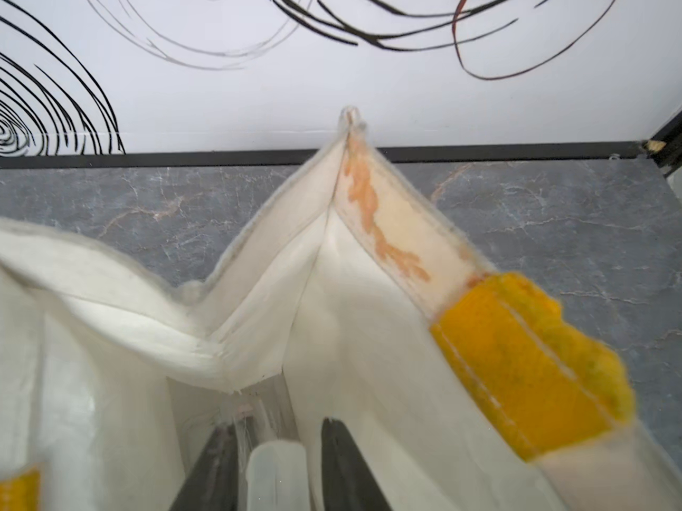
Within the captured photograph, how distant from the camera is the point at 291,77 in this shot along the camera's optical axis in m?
0.34

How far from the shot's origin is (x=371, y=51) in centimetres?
32.9

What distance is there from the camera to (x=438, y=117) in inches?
15.72

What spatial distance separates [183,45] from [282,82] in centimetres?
9.8

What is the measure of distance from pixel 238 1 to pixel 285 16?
0.133 ft

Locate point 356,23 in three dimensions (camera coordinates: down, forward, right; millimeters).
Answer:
(-189, 307, 12)

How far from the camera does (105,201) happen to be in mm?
333

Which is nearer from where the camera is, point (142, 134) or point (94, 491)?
point (94, 491)

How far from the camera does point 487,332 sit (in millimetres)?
104

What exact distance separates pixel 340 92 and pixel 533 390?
32.3 centimetres

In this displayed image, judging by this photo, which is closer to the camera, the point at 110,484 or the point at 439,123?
the point at 110,484

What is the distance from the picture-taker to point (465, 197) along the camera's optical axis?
37.9 cm

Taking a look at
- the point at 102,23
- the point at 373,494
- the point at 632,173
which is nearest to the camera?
the point at 373,494

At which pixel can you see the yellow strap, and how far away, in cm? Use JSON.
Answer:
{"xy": [530, 359], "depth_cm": 9.9}

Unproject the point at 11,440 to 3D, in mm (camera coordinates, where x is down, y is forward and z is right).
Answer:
(43, 76, -81)

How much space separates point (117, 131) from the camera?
366mm

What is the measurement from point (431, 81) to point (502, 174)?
11.7 centimetres

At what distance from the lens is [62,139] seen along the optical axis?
36.4 cm
